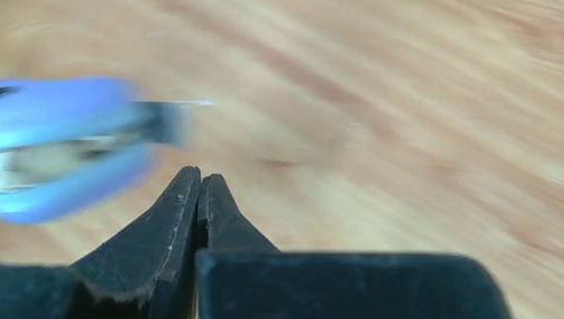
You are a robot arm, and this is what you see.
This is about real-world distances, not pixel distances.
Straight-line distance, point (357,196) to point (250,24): 14.8 cm.
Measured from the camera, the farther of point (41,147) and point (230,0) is point (230,0).
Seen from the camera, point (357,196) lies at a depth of 34.8 cm.
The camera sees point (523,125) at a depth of 33.1 cm.
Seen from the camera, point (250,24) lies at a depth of 36.5 cm.
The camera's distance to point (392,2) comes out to 34.7 cm.
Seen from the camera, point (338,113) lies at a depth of 35.2 cm.
